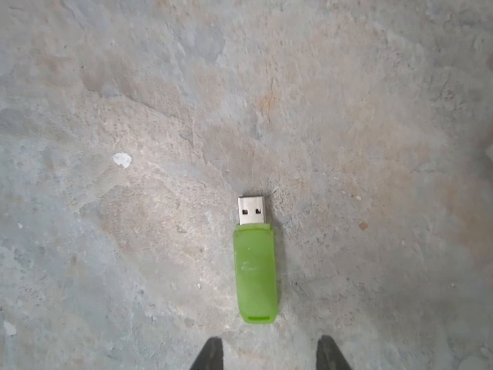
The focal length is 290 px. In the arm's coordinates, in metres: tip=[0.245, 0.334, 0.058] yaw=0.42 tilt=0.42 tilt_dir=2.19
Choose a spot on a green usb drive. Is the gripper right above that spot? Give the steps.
Green usb drive: pixel (254, 239)
Where the gripper would land: (278, 300)
Gap right in the picture ≈ -0.011 m
Gap up in the picture ≈ 0.026 m
Picture right, in the arm's axes = (cos(yaw), sin(yaw)) = (cos(0.42), sin(0.42)) = (0.913, 0.408)
Picture up, in the arm's axes = (-sin(yaw), cos(yaw)) = (-0.408, 0.913)
Move = gap right · picture right + gap up · picture up = -0.011 · (0.913, 0.408) + 0.026 · (-0.408, 0.913) = (-0.021, 0.019) m
New position = tip + move = (0.245, 0.334) + (-0.021, 0.019) = (0.224, 0.353) m
Length of the move = √((-0.021)² + 0.019²) = 0.028 m
Lined up (within 0.02 m)? 0.028 ≥ 0.02, so no
